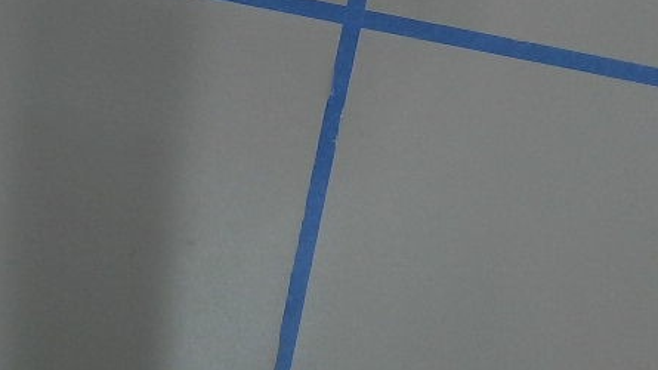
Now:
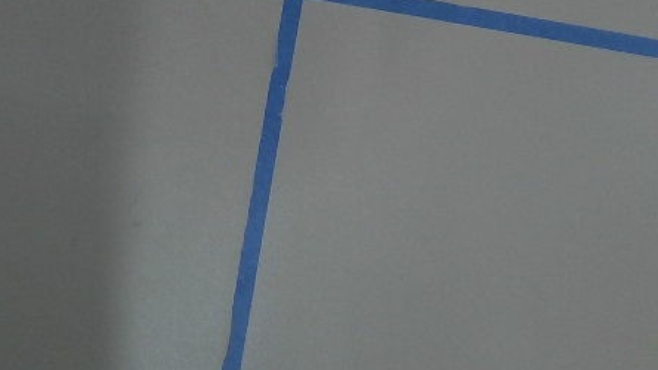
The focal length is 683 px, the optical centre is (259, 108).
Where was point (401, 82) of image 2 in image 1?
[454, 113]
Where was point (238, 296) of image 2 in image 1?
[287, 317]
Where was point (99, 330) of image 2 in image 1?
[151, 344]
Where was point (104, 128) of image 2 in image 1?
[163, 148]
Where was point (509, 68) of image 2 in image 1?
[562, 104]
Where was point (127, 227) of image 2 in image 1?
[182, 245]
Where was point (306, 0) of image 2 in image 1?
[364, 31]
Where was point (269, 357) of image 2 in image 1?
out of view
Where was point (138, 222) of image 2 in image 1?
[192, 241]
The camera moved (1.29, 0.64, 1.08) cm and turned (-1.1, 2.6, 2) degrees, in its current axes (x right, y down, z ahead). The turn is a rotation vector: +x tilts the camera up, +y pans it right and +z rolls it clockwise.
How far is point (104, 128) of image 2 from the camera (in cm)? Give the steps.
Same point in image 1: (163, 148)
Lens distortion: small
Corrected for the turn = (163, 148) rotated by (1.1, -2.6, -2) degrees = (133, 139)
Shift in x = 133 - 104 = 29 px
Pixels from centre = 133 - 259 = -126 px
Depth = (focal length · move right - pixels from centre · move ahead) / shift = (683 · 1.29 - (-126) · 1.08) / 29 = (881.07 - (-136.08)) / 29 = 1017.15 / 29 = 35.1 cm
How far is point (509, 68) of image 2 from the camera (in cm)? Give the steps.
Same point in image 1: (562, 104)
Lens distortion: small
Corrected for the turn = (562, 104) rotated by (1.1, -2.6, -2) degrees = (525, 81)
Shift in x = 525 - 509 = 16 px
Pixels from centre = 525 - 259 = 266 px
Depth = (focal length · move right - pixels from centre · move ahead) / shift = (683 · 1.29 - 266 · 1.08) / 16 = (881.07 - 287.28) / 16 = 593.79 / 16 = 37.1 cm
